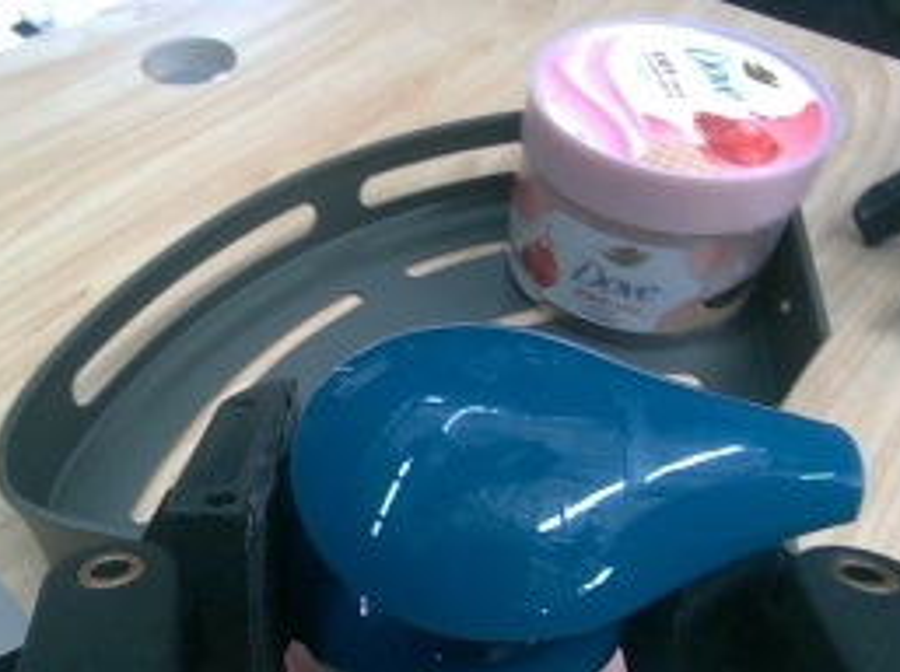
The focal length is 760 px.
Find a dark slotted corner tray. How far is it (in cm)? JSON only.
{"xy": [85, 449], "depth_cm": 24.2}
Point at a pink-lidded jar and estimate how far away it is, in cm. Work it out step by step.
Location: (684, 120)
Opposite edges: (527, 112), (778, 237)
Size in pixels = √((778 − 527)² + (237 − 112)²) = 280 px
Actual size ≈ 9.0 cm
Depth = focal length × actual size ÷ size in pixels = 760 × 9.0 ÷ 280 = 24.4 cm
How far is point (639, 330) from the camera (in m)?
0.264
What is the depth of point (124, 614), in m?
0.066
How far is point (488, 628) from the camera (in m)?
0.073
